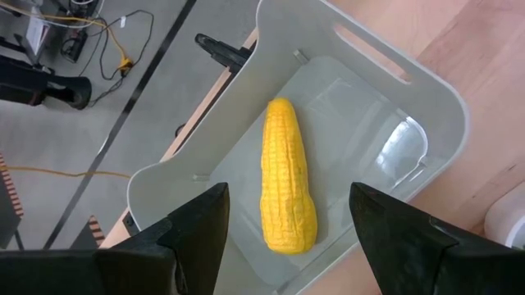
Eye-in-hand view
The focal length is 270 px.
**Question:** In this camera frame, is the grey bin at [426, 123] above or below where the gripper is pointing, i.e. should it move up or down?
**Answer:** Up, in the image.

**Question:** Sighting down the gripper, is the yellow corn cob within 5 cm of that line?
**Answer:** yep

**Question:** Say whether the arm needs to shift left or right to align with the grey bin.
**Answer:** Right for the grey bin.

**Question:** How deep is the yellow corn cob relative to the fingertips, in the gripper's pointing direction (centimeters)?
**Answer:** The yellow corn cob is 8.2 cm ahead.

